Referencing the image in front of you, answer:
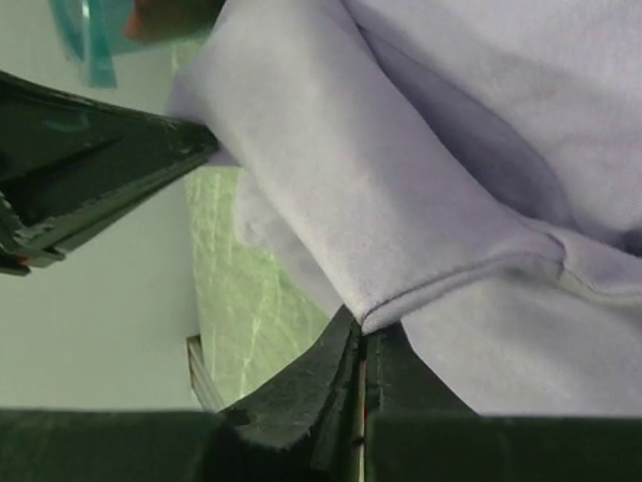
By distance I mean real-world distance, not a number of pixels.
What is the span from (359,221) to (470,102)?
0.06 m

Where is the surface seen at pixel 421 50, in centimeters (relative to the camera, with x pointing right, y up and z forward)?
(3.5, 6.7, 19.7)

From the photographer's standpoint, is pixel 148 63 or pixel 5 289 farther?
pixel 5 289

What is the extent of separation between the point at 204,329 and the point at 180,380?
0.472ft

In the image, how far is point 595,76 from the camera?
0.444ft

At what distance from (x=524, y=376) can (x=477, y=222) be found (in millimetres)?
55

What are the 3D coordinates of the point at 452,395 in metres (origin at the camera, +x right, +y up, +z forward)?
(0.020, -0.023, 0.084)

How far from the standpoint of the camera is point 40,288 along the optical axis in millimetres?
610

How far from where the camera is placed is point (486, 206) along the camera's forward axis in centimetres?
15.3

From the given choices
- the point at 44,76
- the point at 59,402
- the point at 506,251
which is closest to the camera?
the point at 506,251

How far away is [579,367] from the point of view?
0.492ft

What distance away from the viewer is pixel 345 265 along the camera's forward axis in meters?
0.16

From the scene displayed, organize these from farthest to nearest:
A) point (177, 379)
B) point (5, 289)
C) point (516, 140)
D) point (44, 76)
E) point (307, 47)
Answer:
point (177, 379), point (5, 289), point (44, 76), point (307, 47), point (516, 140)

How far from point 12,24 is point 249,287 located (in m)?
0.30

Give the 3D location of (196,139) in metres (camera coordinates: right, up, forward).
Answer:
(-0.051, 0.042, 0.245)

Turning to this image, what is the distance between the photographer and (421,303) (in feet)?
0.46

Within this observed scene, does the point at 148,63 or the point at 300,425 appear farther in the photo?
the point at 148,63

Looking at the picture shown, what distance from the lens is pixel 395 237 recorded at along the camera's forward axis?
0.15 metres

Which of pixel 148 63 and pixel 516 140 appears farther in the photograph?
pixel 148 63

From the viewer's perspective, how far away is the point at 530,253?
0.14m

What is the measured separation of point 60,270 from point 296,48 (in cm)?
49.1

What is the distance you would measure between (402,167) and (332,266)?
0.113 feet

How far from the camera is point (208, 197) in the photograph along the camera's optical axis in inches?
20.00
